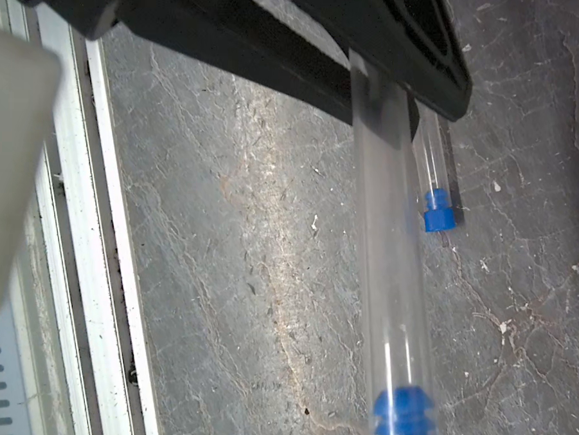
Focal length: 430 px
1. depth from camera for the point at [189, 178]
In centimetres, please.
27.9 centimetres, roughly.
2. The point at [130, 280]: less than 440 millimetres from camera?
Yes.
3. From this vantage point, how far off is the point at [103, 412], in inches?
The camera is 12.0 inches from the point at [103, 412].
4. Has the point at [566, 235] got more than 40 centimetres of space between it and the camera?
No.
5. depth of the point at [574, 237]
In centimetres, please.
About 19.7 centimetres.
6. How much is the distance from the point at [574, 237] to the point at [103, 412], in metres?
About 0.302 metres, straight-line.
